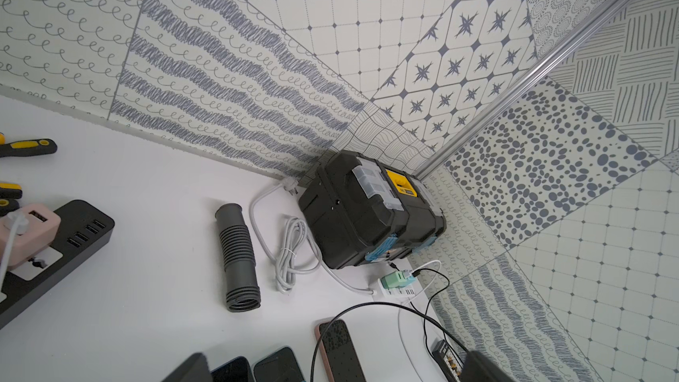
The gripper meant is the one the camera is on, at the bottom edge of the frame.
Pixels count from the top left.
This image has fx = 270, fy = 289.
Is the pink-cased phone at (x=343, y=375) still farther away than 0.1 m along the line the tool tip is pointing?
yes
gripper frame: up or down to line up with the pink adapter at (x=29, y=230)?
In the gripper's own frame, pointing straight at the pink adapter at (x=29, y=230) requires the gripper to move down.
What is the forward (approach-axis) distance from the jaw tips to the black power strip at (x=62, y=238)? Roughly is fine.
0.16 m in the pointing direction.
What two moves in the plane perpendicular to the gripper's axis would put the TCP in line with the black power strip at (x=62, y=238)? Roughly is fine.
Move the gripper 0.27 m to the left and 0.05 m down.
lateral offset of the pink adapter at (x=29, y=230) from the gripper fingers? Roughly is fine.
Should be 0.25 m to the left.
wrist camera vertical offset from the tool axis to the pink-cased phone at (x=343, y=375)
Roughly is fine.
Should be 0.30 m down.
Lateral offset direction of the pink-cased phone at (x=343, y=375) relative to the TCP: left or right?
Confirmed: right.
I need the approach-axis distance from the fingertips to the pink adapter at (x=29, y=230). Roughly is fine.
0.13 m in the pointing direction.
